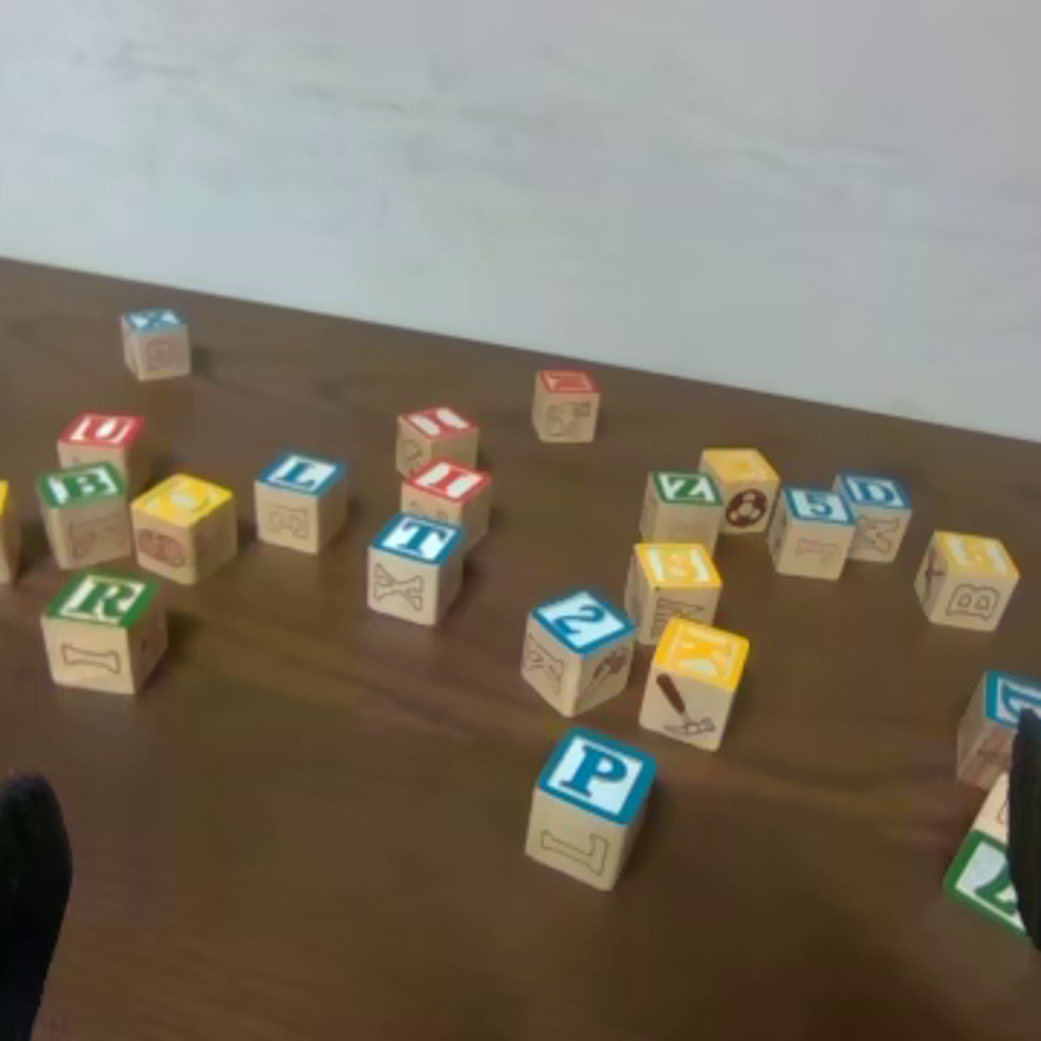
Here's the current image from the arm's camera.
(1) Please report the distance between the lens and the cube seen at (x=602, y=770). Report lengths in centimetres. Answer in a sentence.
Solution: In this image, the depth of the cube seen at (x=602, y=770) is roughly 28.1 cm.
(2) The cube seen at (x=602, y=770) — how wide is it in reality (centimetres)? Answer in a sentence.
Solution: The span of the cube seen at (x=602, y=770) from edge to edge is 3.1 cm.
